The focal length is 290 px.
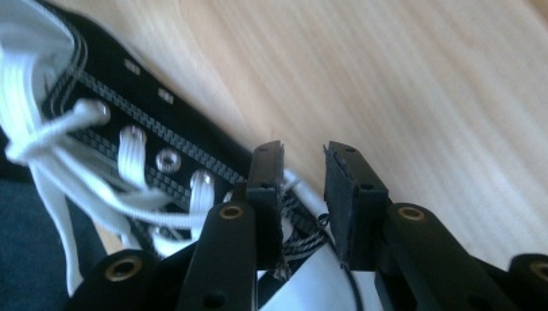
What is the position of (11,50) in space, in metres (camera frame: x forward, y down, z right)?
(0.102, -0.037, -0.092)

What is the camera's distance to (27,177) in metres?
0.22

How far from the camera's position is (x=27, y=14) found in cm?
12.9

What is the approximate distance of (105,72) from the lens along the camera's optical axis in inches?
4.92

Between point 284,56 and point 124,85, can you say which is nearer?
point 124,85

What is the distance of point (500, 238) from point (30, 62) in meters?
0.23

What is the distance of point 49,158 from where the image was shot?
0.11 metres

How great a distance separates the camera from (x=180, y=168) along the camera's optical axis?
125 mm

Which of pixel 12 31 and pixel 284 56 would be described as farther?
pixel 284 56

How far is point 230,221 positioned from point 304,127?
4.64 inches

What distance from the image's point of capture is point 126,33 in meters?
0.20

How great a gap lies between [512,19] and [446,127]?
0.08 m

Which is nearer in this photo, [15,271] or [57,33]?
[57,33]

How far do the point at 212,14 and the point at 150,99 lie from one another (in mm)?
95

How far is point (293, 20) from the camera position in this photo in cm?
18.8

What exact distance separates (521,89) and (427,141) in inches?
2.43

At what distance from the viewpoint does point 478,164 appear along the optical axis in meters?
0.17

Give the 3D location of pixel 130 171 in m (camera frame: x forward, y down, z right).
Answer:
(0.119, 0.006, -0.058)

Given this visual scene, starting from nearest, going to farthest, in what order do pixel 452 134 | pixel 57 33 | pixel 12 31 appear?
1. pixel 12 31
2. pixel 57 33
3. pixel 452 134

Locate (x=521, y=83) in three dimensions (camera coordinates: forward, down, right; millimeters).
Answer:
(169, -42, 144)

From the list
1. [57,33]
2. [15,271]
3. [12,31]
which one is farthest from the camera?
[15,271]

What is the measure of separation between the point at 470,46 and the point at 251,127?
0.14 meters

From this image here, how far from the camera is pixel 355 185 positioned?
78 millimetres
